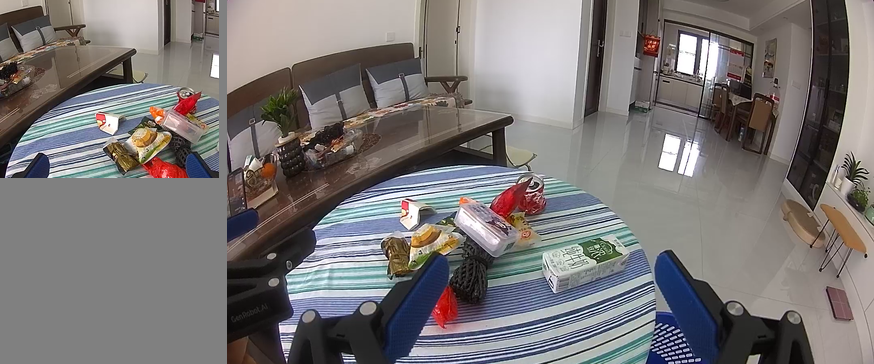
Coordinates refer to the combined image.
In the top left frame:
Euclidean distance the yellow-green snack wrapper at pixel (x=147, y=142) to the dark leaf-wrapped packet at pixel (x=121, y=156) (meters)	0.059
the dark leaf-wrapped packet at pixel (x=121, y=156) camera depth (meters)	0.313
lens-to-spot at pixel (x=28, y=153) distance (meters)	0.364
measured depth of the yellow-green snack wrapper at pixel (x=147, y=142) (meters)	0.309
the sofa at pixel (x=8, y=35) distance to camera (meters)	1.704
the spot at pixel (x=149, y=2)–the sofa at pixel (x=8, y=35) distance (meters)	2.044
